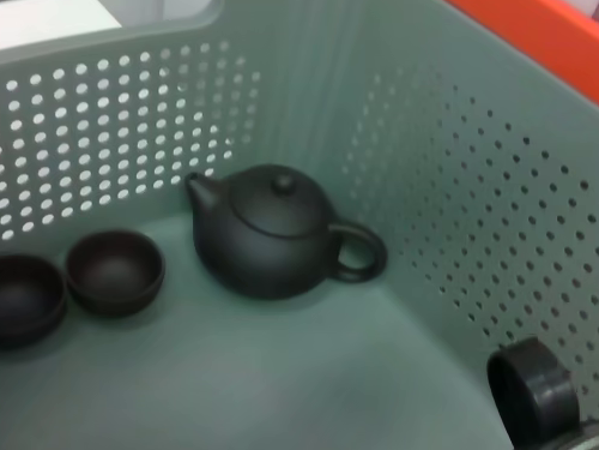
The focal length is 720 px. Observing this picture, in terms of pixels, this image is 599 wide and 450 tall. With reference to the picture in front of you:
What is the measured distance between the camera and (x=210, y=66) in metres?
0.35

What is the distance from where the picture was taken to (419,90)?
33.9 cm

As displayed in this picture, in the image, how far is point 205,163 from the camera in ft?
1.29

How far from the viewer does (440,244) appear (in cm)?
36.5

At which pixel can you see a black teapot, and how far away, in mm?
(271,234), 364 mm

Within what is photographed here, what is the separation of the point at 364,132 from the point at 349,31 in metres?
0.05

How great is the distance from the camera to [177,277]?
0.39 m

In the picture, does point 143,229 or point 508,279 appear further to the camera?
point 143,229

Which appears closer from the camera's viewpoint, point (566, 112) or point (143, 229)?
point (566, 112)

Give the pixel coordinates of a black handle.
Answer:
(528, 391)

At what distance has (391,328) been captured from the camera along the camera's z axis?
395 mm

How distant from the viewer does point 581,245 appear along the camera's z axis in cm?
30.0

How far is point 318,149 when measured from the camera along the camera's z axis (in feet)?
1.34

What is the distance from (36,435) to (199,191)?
0.457 ft

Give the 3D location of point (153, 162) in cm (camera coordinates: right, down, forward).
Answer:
(-7.6, -3.2, 37.7)

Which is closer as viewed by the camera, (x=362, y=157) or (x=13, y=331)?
(x=13, y=331)

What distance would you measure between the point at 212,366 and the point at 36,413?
82mm

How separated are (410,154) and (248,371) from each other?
5.27 inches

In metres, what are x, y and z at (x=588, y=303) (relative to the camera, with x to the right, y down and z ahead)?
(0.121, 0.032, 0.307)
